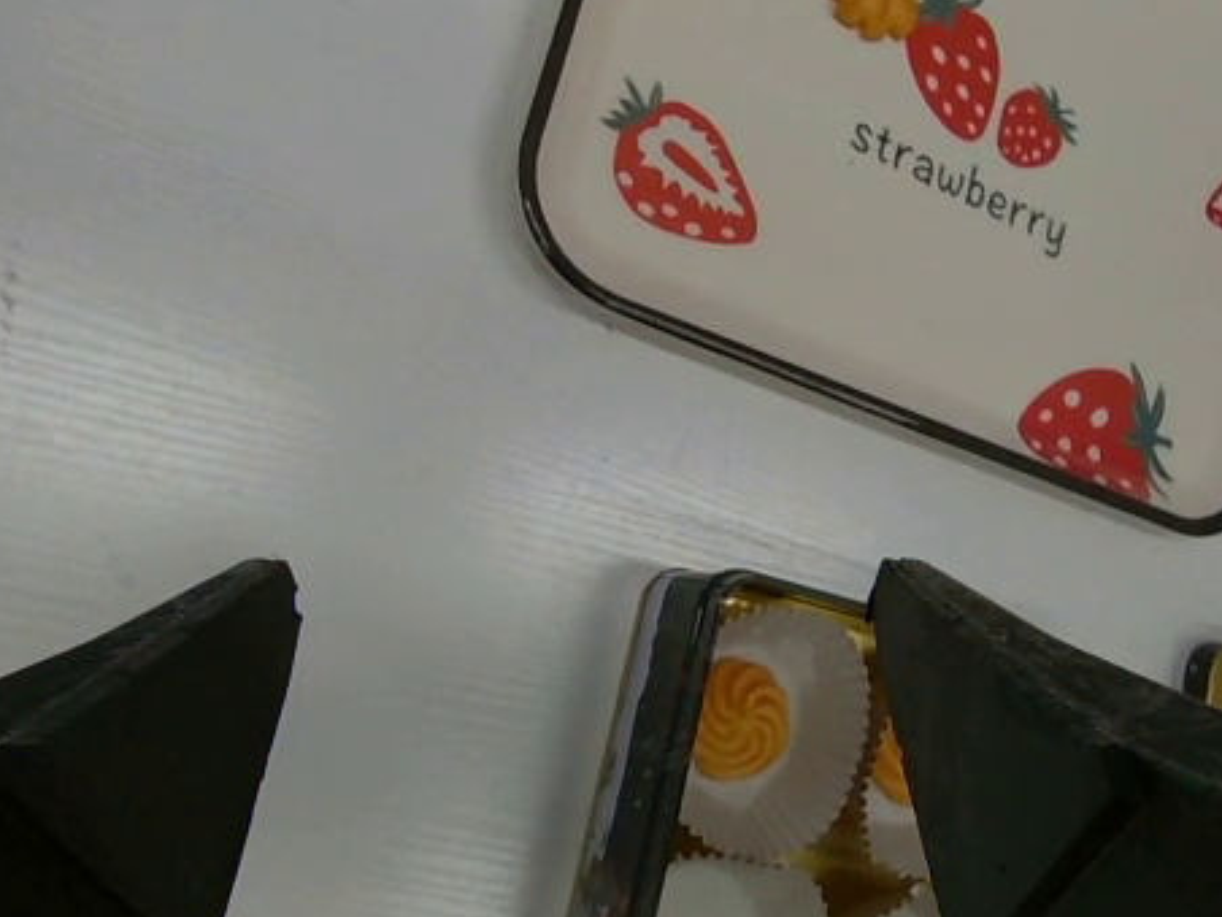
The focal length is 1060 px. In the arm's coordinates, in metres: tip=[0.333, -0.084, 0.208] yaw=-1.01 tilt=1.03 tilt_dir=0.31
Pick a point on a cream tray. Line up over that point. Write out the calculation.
Cream tray: pixel (766, 28)
Spot straight below the gripper: (372, 573)
Offset right in the picture: about 0.137 m
Offset up in the picture: about 0.197 m
Picture right, in the arm's axes = (cos(yaw), sin(yaw)) = (cos(-1.01), sin(-1.01)) = (0.532, -0.847)
Picture up, in the arm's axes = (-sin(yaw), cos(yaw)) = (0.847, 0.532)
Move = offset right * picture right + offset up * picture up = 0.137 * (0.532, -0.847) + 0.197 * (0.847, 0.532) = (0.240, -0.011) m
New position = tip + move = (0.333, -0.084) + (0.240, -0.011) = (0.573, -0.095) m
Distance to move = sqrt(0.240^2 + (-0.011)^2) = 0.240 m
Lined up already (within 0.02 m)? 0.240 >= 0.02, so no
